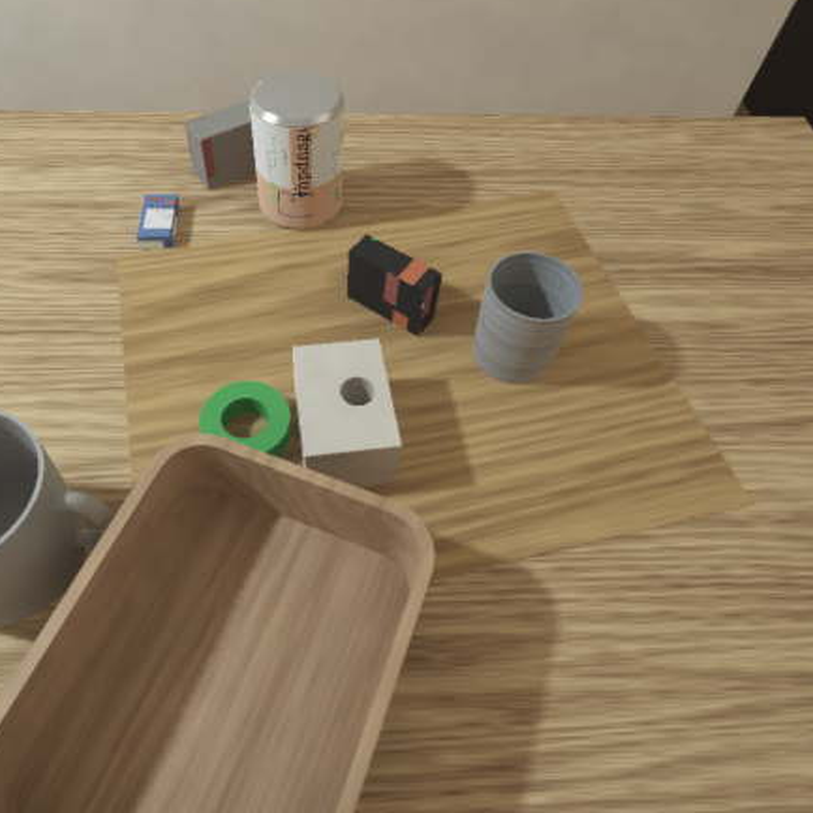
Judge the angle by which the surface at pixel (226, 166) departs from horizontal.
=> 90 deg.
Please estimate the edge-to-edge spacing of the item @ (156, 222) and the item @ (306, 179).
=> 2.8 in.
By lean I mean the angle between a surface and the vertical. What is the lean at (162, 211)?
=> 89 deg.
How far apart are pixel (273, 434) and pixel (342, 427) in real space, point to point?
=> 2.2 in.
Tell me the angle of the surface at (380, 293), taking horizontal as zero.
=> 90 deg.
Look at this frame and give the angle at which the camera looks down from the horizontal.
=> 57 deg.
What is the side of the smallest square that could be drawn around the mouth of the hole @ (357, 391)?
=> 0.9 in.
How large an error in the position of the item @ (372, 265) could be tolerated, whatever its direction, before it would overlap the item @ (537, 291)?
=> 1.3 in.
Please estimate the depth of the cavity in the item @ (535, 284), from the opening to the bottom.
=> 2.7 in.
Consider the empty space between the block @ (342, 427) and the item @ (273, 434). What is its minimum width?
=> 0.2 in.
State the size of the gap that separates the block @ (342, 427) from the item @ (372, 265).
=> 2.1 in.
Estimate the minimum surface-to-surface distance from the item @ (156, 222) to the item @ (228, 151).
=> 1.3 in.
